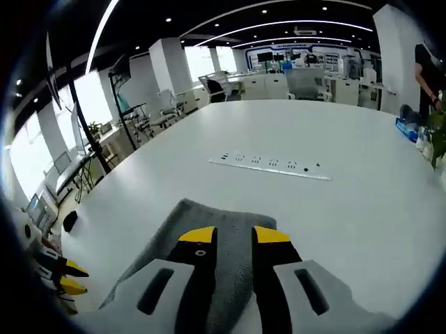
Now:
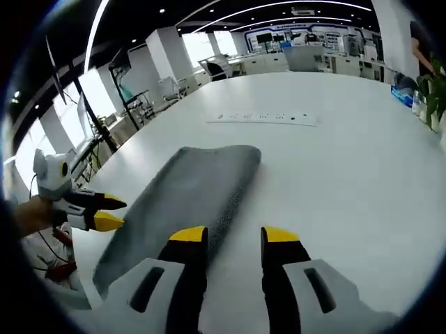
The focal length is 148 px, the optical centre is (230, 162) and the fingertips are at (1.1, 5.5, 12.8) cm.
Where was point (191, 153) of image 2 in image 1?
[195, 211]
